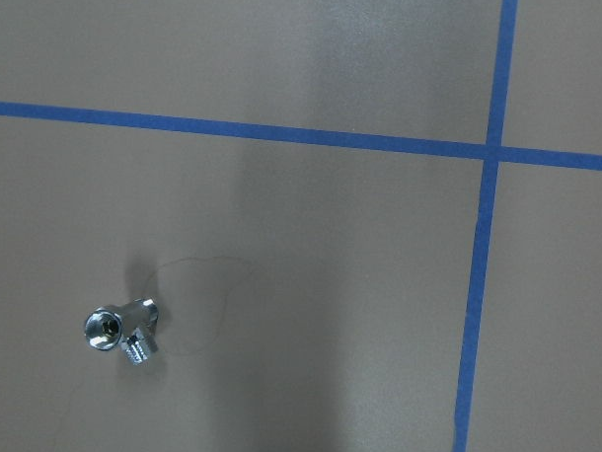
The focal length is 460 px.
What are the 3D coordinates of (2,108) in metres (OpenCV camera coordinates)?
(-0.221, -0.088, 0.339)

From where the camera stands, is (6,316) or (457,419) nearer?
(457,419)

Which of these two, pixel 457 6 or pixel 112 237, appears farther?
pixel 112 237

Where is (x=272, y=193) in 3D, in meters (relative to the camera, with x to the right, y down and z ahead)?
(-0.020, -0.022, 0.319)

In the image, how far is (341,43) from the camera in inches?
12.27

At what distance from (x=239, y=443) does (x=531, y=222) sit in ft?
0.829

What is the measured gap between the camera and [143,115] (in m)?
0.327

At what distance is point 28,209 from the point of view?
0.338m

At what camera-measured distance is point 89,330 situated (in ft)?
0.886

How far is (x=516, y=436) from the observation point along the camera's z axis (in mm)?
304

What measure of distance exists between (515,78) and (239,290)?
236 mm

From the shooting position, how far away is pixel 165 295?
12.91 inches

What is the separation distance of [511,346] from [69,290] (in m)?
0.314

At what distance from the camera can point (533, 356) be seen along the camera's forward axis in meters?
0.302

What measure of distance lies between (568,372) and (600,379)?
2.1 centimetres

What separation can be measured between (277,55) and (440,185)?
14.3 centimetres

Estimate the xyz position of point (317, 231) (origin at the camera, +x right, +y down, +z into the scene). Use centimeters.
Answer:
(1.1, 0.4, 31.6)

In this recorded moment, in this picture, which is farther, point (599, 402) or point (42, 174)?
point (42, 174)

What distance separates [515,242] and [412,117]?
0.108m

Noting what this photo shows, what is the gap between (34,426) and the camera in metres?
0.340

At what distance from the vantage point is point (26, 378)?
340 millimetres
